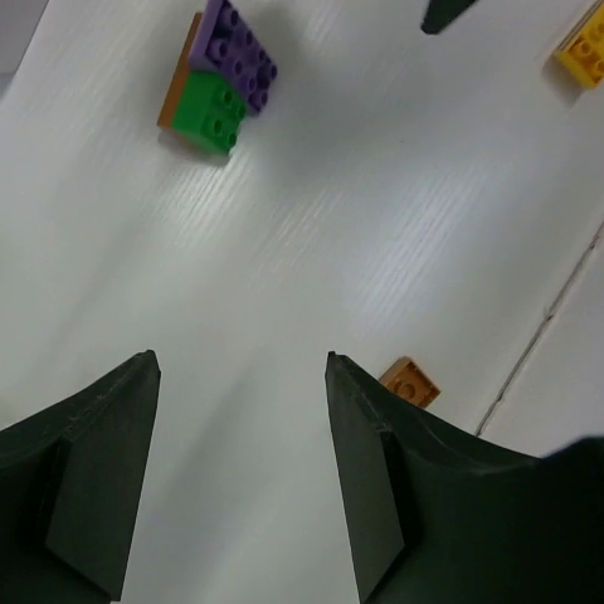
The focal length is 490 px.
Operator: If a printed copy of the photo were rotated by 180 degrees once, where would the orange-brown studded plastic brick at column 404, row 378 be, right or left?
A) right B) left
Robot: B) left
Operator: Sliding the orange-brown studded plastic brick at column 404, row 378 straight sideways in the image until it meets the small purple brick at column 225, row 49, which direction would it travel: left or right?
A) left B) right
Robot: A) left
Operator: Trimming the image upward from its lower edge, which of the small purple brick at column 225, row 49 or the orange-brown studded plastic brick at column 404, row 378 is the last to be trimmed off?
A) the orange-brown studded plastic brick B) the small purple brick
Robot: B) the small purple brick
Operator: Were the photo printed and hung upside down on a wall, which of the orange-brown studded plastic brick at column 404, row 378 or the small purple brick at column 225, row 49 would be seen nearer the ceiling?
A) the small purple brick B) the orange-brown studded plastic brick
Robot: B) the orange-brown studded plastic brick
